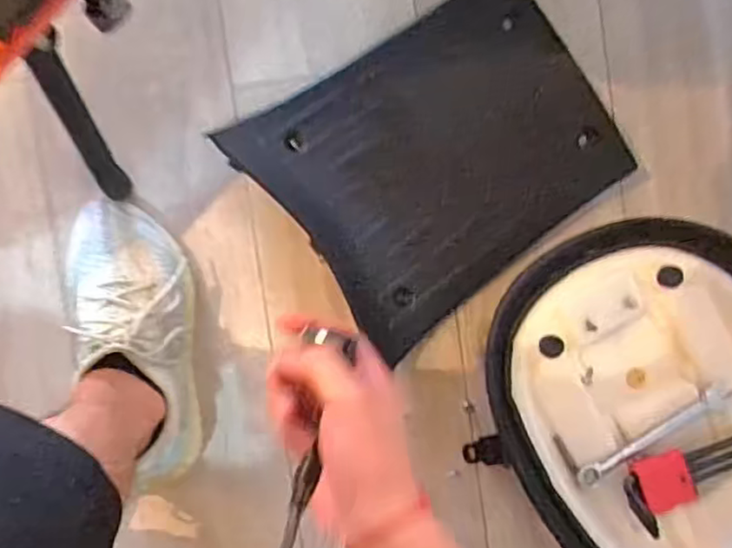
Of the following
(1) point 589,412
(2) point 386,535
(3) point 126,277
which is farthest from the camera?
(1) point 589,412

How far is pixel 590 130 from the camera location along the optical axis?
26.24 inches

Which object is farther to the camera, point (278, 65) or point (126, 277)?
point (278, 65)

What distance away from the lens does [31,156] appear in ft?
2.059

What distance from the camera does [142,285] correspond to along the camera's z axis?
0.599 m

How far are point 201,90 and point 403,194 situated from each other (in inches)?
9.04

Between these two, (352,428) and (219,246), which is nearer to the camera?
(352,428)

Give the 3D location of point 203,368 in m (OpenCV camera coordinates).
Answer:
(-0.169, 0.099, 0.669)

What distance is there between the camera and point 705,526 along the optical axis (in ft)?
2.155

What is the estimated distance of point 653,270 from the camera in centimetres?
64.8

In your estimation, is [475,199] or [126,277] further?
[475,199]

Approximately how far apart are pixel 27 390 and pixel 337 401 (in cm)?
43.6

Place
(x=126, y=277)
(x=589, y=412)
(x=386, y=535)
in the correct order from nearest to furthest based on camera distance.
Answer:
(x=386, y=535) → (x=126, y=277) → (x=589, y=412)

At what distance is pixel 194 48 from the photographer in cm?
65.8

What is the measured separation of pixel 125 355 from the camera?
21.71 inches

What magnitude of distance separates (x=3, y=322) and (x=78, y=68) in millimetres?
266

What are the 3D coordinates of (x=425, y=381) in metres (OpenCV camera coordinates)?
(0.064, 0.116, 0.713)

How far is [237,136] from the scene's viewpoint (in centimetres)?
65.1

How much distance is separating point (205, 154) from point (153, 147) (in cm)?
5.4

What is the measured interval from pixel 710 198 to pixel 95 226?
64.7 cm

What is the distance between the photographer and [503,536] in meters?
0.725

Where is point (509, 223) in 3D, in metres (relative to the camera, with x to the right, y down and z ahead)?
(0.145, -0.051, 0.688)

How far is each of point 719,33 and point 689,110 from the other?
77mm
